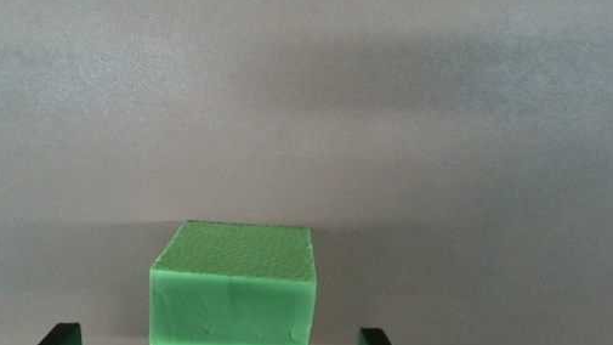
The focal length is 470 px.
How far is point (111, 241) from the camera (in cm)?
23.6
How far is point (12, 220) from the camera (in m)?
0.236
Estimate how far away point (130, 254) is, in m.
0.237
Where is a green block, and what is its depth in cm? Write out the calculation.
Location: (234, 287)
Edge pixels: (151, 315), (311, 324)
Apparent size = sqrt((311 - 151)**2 + (324 - 315)**2) = 160 px
Physical size ~ 6.0 cm
Distance = focal length * physical size / apparent size = 470 * 6.0 / 160 = 17.6 cm
